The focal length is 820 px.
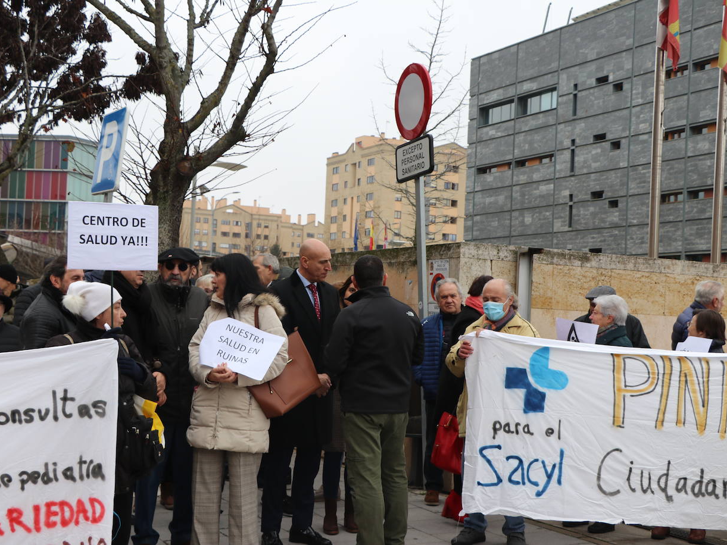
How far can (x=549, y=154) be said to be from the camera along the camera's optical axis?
47972 mm

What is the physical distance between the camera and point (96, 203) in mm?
5021

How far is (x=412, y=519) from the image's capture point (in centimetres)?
651

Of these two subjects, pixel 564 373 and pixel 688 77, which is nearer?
pixel 564 373

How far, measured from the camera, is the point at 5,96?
13.8 meters

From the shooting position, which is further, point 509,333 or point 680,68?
point 680,68

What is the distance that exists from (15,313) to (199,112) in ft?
11.2

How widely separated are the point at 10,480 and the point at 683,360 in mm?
4352

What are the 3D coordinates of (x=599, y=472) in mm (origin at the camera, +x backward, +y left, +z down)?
(-5495, -1590, 1347)

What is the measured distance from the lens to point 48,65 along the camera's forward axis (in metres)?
13.8

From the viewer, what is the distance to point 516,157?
4973cm

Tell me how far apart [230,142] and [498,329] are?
15.6 ft

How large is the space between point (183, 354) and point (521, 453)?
7.69ft

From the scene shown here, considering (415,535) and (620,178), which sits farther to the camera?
(620,178)

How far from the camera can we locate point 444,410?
21.0ft

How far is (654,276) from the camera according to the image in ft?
34.2

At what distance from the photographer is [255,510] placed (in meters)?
5.09

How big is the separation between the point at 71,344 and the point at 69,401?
0.32m

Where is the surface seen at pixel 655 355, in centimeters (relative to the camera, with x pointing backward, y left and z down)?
(-568, -203, 58)

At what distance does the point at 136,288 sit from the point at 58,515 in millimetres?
1603

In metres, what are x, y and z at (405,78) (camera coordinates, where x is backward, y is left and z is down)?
(-7.07, -0.37, -1.68)

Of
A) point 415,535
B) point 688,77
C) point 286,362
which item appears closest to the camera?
point 286,362

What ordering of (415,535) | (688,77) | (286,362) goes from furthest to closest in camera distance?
(688,77) → (415,535) → (286,362)
